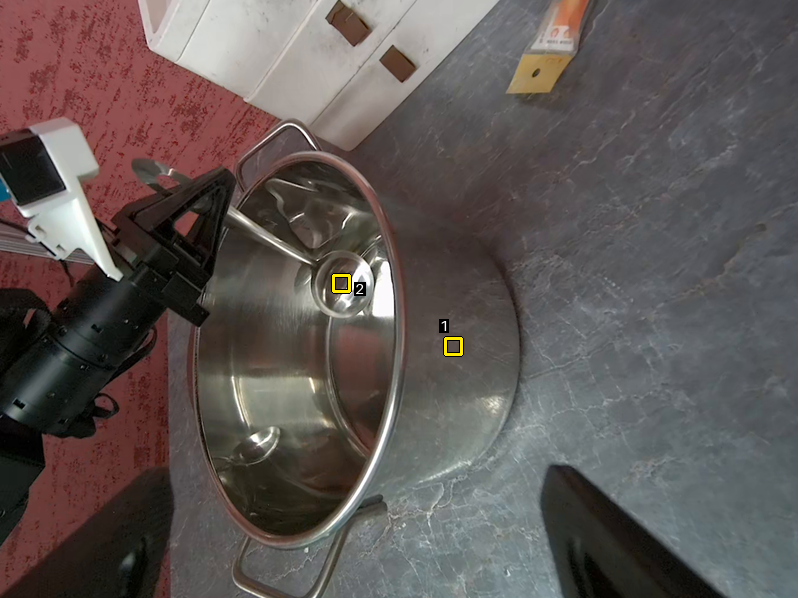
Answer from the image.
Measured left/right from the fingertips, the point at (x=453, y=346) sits 0.06 m right.
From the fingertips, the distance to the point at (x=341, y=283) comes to 0.35 m.
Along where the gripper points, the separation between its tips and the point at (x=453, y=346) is 0.14 m.
